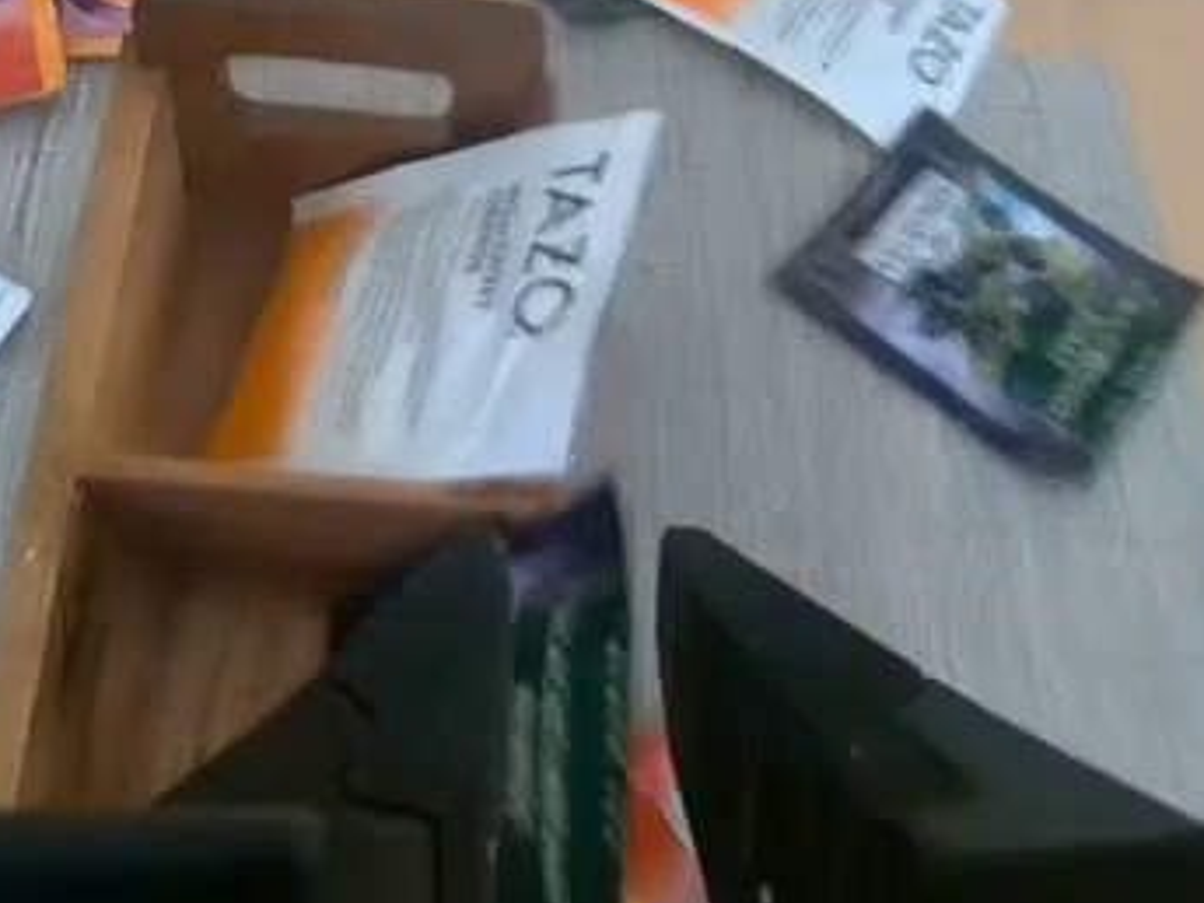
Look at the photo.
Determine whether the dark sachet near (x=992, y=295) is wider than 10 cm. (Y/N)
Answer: N
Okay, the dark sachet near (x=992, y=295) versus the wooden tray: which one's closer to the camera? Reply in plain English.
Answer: From the camera's viewpoint, the closer of the dark sachet near (x=992, y=295) and the wooden tray is the wooden tray.
